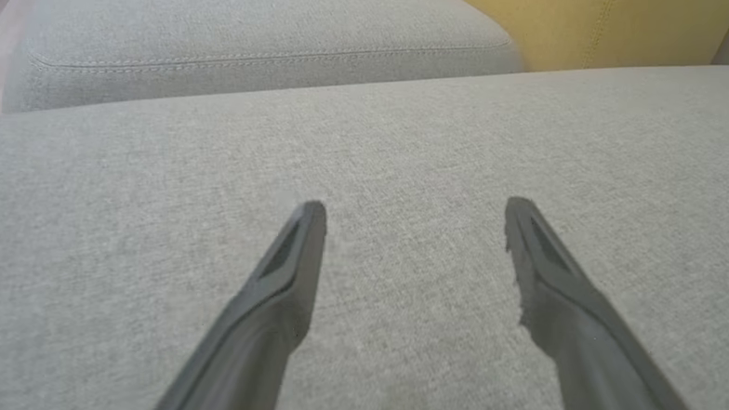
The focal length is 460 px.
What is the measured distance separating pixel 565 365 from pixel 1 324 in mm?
146

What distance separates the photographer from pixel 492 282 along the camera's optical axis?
152mm

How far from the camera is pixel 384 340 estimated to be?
5.24 inches

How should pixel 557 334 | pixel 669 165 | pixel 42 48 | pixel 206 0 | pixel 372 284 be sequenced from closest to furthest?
1. pixel 557 334
2. pixel 372 284
3. pixel 669 165
4. pixel 42 48
5. pixel 206 0

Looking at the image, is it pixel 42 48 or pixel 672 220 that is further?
pixel 42 48

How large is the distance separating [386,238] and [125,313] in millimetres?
83

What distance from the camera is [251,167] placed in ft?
0.66

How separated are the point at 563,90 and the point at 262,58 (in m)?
0.28

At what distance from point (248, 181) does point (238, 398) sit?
134mm

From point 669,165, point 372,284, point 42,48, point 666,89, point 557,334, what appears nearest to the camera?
point 557,334

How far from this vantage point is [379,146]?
0.728 ft

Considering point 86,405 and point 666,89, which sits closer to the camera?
point 86,405

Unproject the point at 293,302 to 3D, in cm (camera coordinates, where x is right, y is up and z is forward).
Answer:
(-1.2, -1.7, 8.2)

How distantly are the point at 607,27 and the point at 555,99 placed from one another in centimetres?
32.9

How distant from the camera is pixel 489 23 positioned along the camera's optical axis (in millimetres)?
575

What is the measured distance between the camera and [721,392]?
123mm

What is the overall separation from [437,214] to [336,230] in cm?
4.1

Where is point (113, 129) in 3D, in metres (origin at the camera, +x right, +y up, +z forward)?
(-0.121, 0.037, 0.230)

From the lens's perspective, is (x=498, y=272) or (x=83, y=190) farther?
(x=83, y=190)

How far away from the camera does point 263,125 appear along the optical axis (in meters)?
0.24

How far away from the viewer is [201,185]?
0.19 metres

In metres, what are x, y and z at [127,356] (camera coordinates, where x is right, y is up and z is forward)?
(-0.062, -0.040, 0.128)

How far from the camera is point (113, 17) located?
424 millimetres
